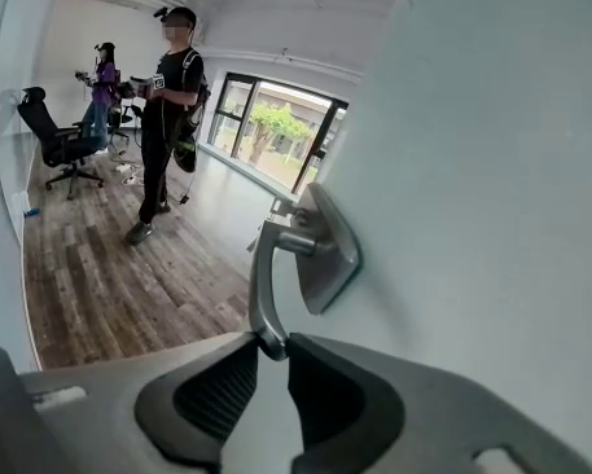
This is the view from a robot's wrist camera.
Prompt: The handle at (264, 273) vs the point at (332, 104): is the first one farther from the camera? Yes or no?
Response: no

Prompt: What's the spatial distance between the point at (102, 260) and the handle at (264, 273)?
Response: 149.3 centimetres

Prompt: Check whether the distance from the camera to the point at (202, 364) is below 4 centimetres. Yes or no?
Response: no

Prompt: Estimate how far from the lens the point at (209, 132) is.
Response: 347.1 centimetres

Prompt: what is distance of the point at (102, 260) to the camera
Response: 93.5 centimetres

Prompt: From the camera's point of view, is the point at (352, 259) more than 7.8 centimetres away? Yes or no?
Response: yes

